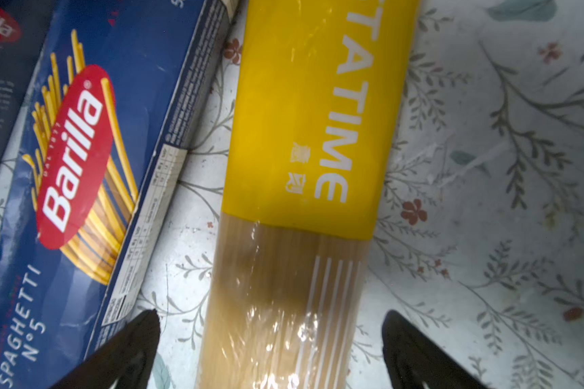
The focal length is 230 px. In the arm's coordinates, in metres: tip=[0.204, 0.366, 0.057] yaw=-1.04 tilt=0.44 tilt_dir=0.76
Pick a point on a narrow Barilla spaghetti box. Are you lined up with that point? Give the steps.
Narrow Barilla spaghetti box: pixel (73, 178)
Going straight down, the gripper lands at: (271, 306)
Error right in the image ≈ -0.091 m
Error up in the image ≈ 0.057 m
Image right, in the arm's axes = (cos(yaw), sin(yaw)) = (cos(-1.04), sin(-1.04)) = (0.506, -0.862)
Image up, in the arm's axes = (-sin(yaw), cos(yaw)) = (0.862, 0.506)
Move = error right * image right + error up * image up = -0.091 * (0.506, -0.862) + 0.057 * (0.862, 0.506) = (0.003, 0.107) m
New position = tip + move = (0.204, 0.366) + (0.003, 0.107) = (0.207, 0.473) m
Length of the move = sqrt(0.003^2 + 0.107^2) = 0.107 m
Lined up (within 0.02 m)? 0.107 >= 0.02, so no
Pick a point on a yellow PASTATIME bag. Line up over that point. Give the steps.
Yellow PASTATIME bag: pixel (308, 154)
Going straight down, the gripper lands at: (271, 306)
Error right in the image ≈ 0.018 m
Error up in the image ≈ 0.067 m
Image right, in the arm's axes = (cos(yaw), sin(yaw)) = (cos(-1.04), sin(-1.04)) = (0.506, -0.862)
Image up, in the arm's axes = (-sin(yaw), cos(yaw)) = (0.862, 0.506)
Move = error right * image right + error up * image up = 0.018 * (0.506, -0.862) + 0.067 * (0.862, 0.506) = (0.067, 0.018) m
New position = tip + move = (0.204, 0.366) + (0.067, 0.018) = (0.271, 0.384) m
Length of the move = sqrt(0.067^2 + 0.018^2) = 0.069 m
Lined up before the move (within 0.02 m)? 0.069 >= 0.02, so no
